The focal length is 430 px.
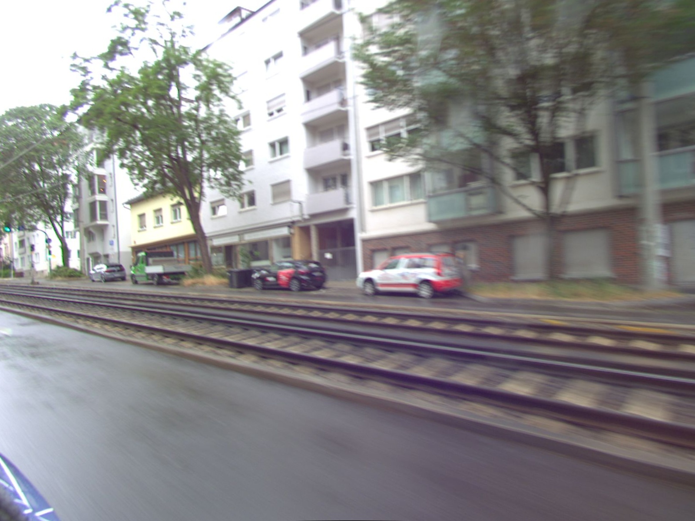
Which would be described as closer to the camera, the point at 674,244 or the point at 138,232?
the point at 674,244

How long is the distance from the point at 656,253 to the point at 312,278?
13.0 metres

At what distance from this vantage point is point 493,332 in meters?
8.92

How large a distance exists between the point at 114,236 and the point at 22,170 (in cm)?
961

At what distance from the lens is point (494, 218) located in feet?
60.3

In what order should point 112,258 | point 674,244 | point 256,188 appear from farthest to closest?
point 112,258, point 256,188, point 674,244

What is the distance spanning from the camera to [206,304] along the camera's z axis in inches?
644

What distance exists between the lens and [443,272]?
15.3m

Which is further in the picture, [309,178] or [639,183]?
[309,178]

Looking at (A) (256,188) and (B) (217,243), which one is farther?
(B) (217,243)

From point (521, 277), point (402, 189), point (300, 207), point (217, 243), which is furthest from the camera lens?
point (217, 243)

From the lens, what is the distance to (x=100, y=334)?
32.0ft

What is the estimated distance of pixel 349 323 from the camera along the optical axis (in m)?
9.73

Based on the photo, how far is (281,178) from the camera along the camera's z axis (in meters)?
27.2

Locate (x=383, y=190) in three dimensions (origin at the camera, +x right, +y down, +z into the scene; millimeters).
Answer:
(1909, -3603, 23027)

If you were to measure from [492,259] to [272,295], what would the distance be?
10350mm

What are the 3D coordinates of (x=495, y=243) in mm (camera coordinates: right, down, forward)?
(6356, -724, 18540)

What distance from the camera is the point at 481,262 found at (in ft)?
62.6

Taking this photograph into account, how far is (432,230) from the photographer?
20.6 m

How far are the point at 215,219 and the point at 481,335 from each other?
27312mm

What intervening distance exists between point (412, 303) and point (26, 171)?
42.2m

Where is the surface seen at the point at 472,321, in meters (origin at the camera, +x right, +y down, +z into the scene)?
(2.89, 1.37, 9.99)

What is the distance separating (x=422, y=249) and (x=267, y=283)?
778cm
